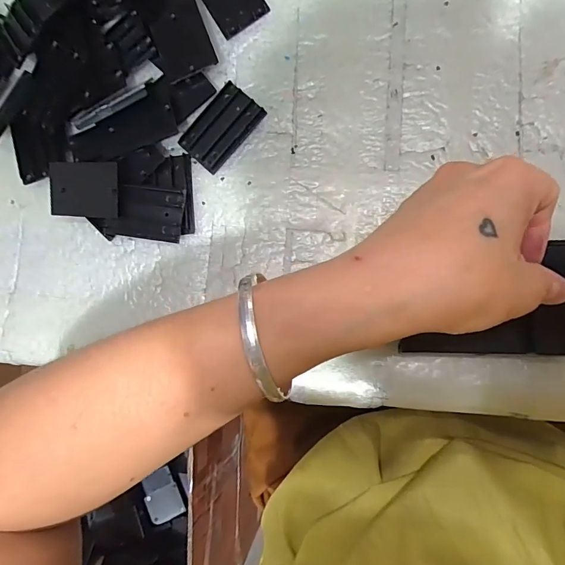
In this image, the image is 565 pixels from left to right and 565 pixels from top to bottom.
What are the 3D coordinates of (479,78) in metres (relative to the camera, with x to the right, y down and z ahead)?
(0.122, -0.127, 0.248)

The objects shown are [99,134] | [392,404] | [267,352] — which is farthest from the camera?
[99,134]

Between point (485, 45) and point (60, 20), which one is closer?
point (485, 45)

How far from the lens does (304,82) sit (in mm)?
267

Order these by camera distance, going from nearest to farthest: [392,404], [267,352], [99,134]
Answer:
[267,352], [392,404], [99,134]

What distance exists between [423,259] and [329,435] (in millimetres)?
265

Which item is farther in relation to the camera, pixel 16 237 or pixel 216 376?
pixel 16 237

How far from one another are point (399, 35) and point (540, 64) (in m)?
0.087

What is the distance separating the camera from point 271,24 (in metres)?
0.274

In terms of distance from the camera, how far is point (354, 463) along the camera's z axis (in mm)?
330

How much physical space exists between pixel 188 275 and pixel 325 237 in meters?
0.095

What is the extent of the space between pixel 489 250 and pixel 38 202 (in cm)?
29.5

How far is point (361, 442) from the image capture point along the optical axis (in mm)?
341

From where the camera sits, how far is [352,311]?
14.3 cm

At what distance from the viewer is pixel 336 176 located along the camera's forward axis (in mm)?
258

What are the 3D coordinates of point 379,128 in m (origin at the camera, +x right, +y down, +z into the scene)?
(0.062, -0.099, 0.257)

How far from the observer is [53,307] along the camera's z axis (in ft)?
0.928

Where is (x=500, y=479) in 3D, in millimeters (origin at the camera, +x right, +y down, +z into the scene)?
(117, 105, 214)

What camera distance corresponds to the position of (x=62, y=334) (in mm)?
283

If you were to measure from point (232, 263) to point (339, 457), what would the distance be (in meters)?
0.198

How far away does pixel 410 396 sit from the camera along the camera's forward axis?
245mm

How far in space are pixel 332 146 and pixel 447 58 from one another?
0.292 ft

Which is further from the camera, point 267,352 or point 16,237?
point 16,237
